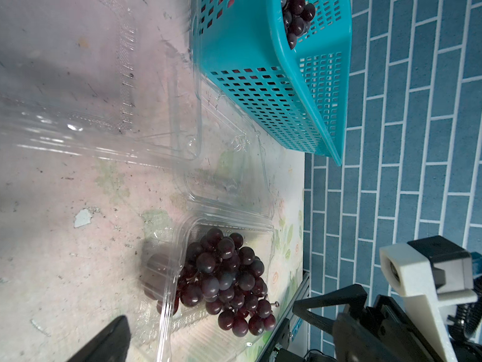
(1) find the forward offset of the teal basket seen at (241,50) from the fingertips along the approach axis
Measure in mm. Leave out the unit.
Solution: 135
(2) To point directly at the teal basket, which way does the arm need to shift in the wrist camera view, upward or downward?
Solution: up
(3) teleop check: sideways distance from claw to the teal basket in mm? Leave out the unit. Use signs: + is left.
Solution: -8
